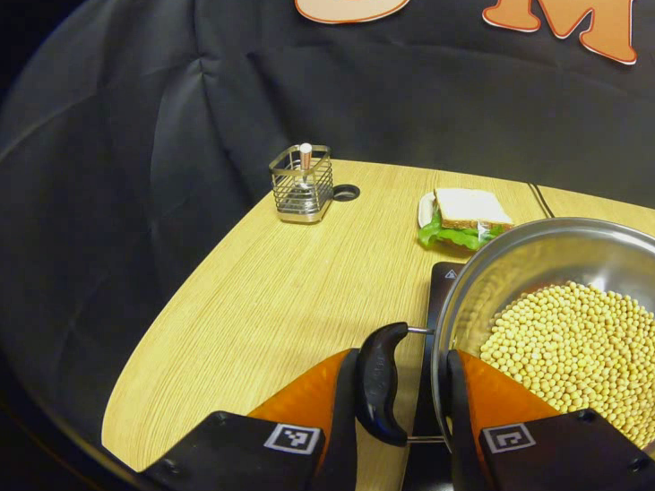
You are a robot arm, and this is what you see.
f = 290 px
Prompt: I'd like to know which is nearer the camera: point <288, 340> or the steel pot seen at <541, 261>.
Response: Pretty sure it's the steel pot seen at <541, 261>.

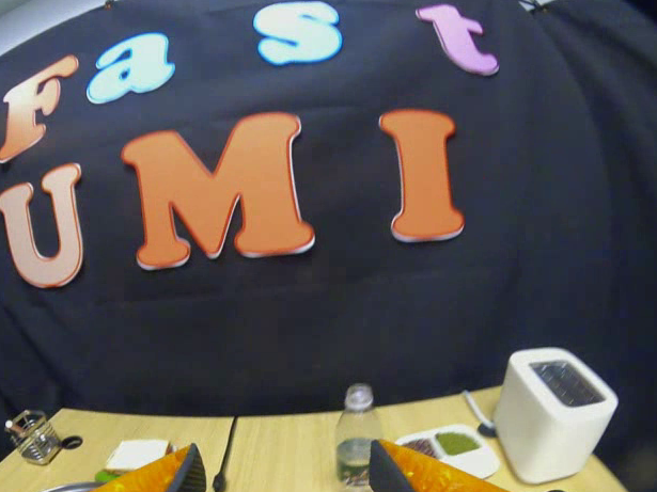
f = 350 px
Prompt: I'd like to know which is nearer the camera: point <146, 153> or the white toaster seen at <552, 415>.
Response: Pretty sure it's the white toaster seen at <552, 415>.

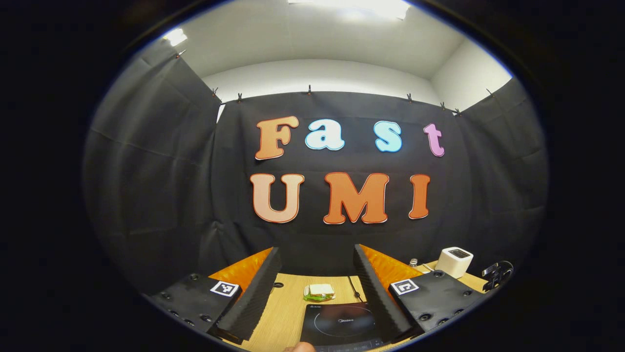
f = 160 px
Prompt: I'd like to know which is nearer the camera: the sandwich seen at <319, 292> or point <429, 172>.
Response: Pretty sure it's the sandwich seen at <319, 292>.

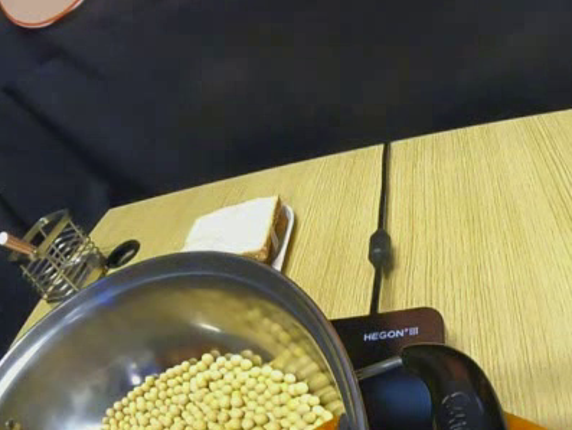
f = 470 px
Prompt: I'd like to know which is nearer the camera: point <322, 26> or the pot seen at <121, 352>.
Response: Pretty sure it's the pot seen at <121, 352>.

